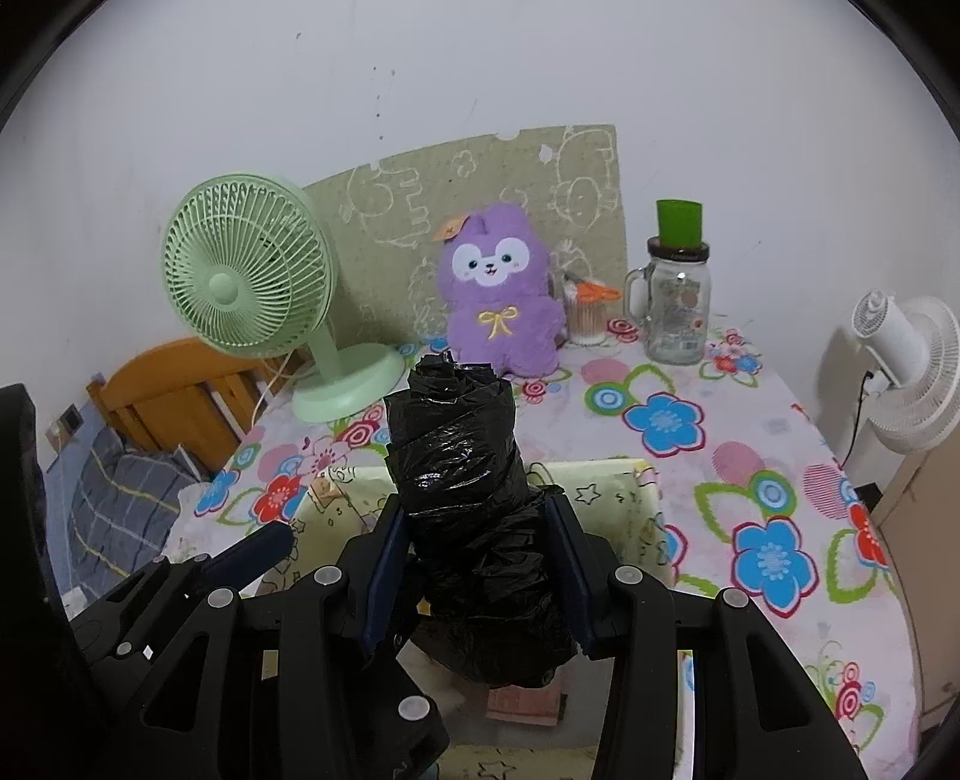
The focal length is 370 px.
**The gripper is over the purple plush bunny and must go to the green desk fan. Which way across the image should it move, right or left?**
left

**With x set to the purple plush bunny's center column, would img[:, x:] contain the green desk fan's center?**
no

